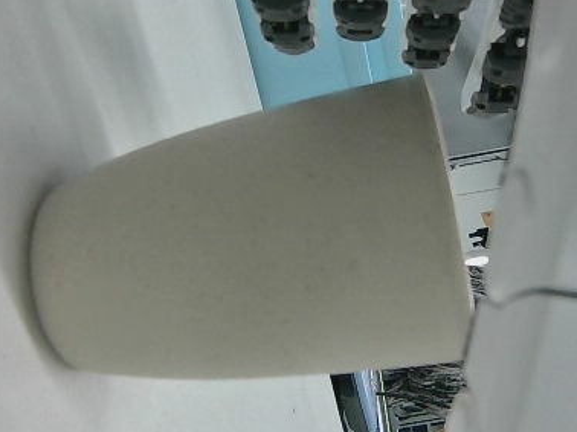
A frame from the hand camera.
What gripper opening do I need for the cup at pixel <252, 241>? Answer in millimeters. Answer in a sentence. The estimated width of the cup at pixel <252, 241> is 64 millimeters.
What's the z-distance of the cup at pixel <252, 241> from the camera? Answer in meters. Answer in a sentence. The distance from the camera to the cup at pixel <252, 241> is 0.159 meters.
